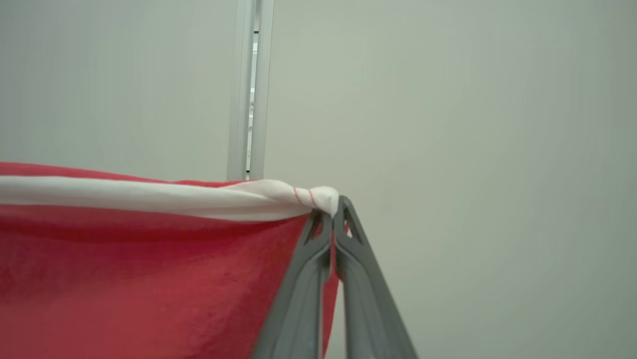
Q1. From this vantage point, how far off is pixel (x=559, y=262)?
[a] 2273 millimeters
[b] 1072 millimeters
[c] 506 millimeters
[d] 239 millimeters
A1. [c]

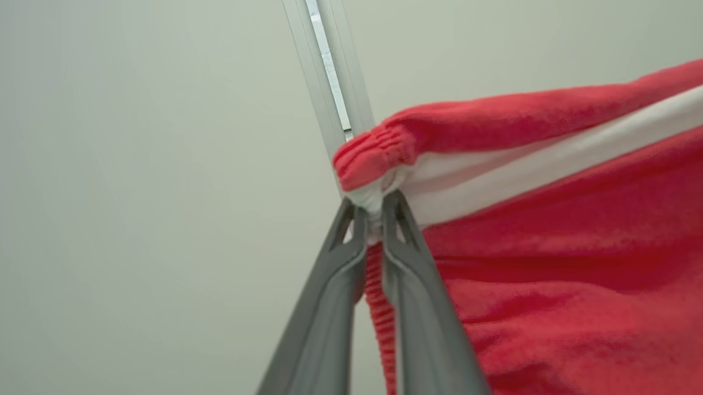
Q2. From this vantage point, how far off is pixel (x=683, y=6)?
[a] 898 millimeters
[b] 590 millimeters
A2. [b]

